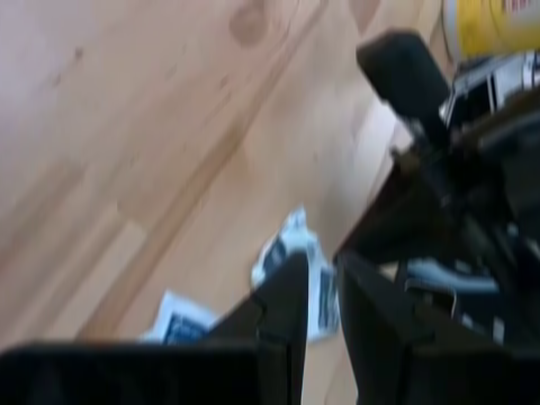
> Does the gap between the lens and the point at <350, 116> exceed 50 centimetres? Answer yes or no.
No.
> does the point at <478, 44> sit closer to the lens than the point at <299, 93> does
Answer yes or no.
No.
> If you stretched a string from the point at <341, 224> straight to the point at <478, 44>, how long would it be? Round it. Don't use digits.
Thirty-two centimetres.
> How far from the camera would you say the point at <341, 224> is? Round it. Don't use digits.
Twenty-five centimetres.
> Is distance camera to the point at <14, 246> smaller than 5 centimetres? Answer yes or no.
No.
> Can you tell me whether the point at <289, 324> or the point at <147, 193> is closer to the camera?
The point at <289, 324>.
